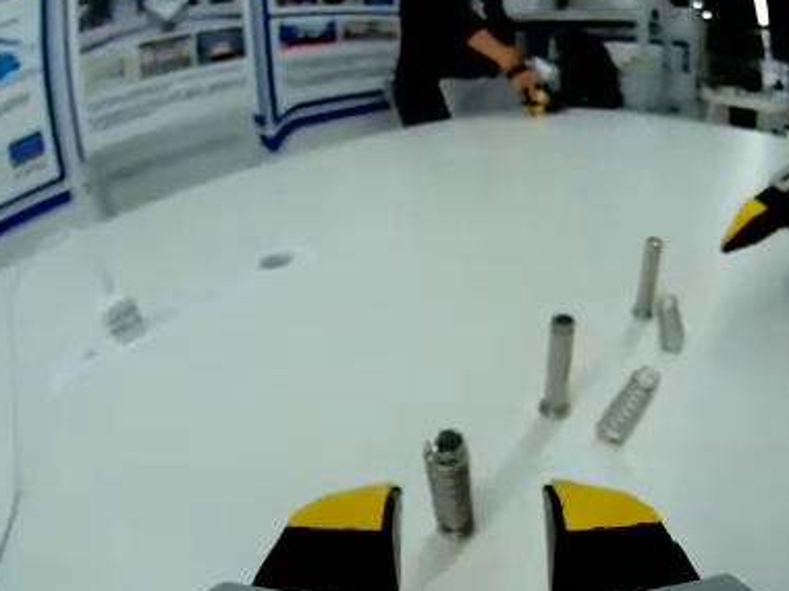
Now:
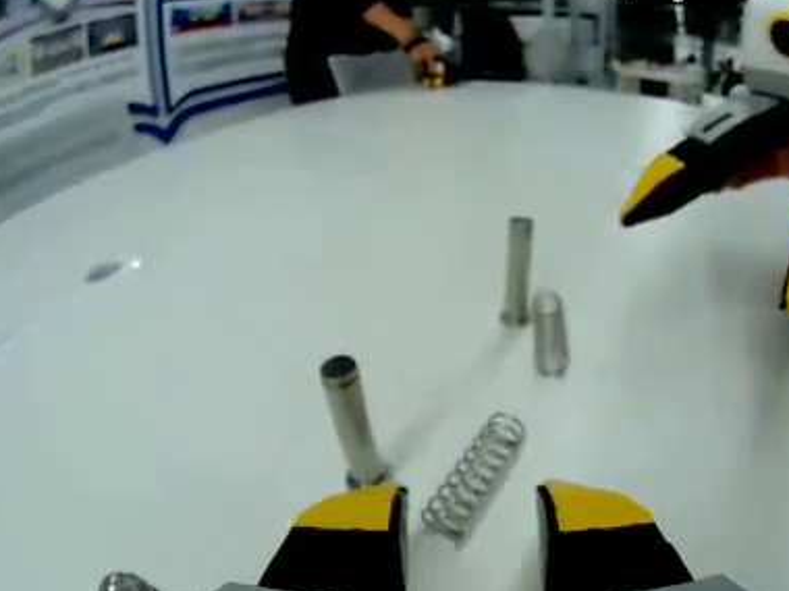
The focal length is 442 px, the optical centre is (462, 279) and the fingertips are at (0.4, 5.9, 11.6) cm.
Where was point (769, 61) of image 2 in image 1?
out of view
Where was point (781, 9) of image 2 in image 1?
out of view
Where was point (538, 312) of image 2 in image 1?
[660, 308]
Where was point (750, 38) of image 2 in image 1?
out of view
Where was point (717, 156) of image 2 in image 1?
out of view
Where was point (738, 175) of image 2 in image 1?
out of view
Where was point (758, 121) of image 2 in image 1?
out of view
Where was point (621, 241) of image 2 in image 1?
[718, 260]
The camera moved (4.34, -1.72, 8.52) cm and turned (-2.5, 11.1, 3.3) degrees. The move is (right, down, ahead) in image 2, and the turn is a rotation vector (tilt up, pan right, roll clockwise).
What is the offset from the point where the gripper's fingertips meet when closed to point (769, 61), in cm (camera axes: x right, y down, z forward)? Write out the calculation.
In image 1: out of view, so can't triangulate
Estimated depth ≈ 17.9 cm
Right of the camera ≈ 17.1 cm
Down from the camera ≈ -12.1 cm
Offset = (right, down, depth) − fingertips = (17.1, -12.1, 17.9) − (0.4, 5.9, 11.6) = (16.7, -18.0, 6.3) cm
Between the fingers? no
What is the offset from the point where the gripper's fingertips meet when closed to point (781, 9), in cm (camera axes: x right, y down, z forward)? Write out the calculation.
In image 1: out of view, so can't triangulate
Estimated depth ≈ 15.1 cm
Right of the camera ≈ 16.6 cm
Down from the camera ≈ -14.0 cm
Offset = (right, down, depth) − fingertips = (16.6, -14.0, 15.1) − (0.4, 5.9, 11.6) = (16.2, -19.9, 3.5) cm
Between the fingers? no
